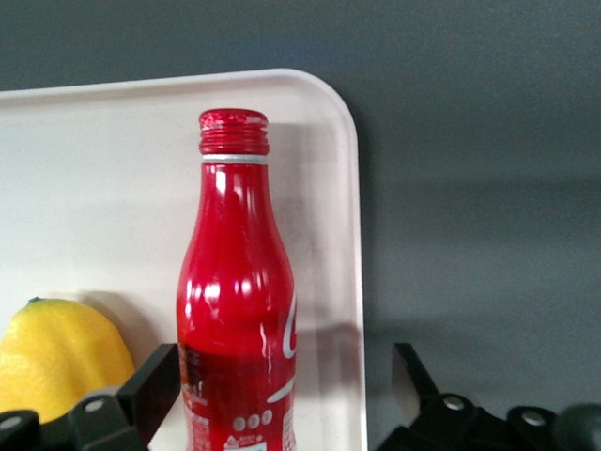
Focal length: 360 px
Input: Compute the depth of point (142,334) in camera coordinates. Reply in plain English.
Output: Looking through the camera, point (142,334) is about 0.199 m away.
Input: camera to point (285,381) distance pls
Reply in plain English.
Output: Point (285,381) is at a depth of 0.149 m.
Input: what's the real distance point (142,334) to point (407,171)
Reply in plain English.
Output: Taking depth into account, point (142,334) and point (407,171) are 0.167 m apart.
Input: Quick one: point (111,400) nearer the lens than point (346,380)? Yes or no?
Output: Yes
Input: So how far away from us is point (496,59) in this picture? Reply in plain English.
Output: From where the picture was taken, point (496,59) is about 0.168 m away.
Input: Depth reading at point (282,388)? Reply in plain English.
Output: In this image, the depth of point (282,388) is roughly 0.148 m.
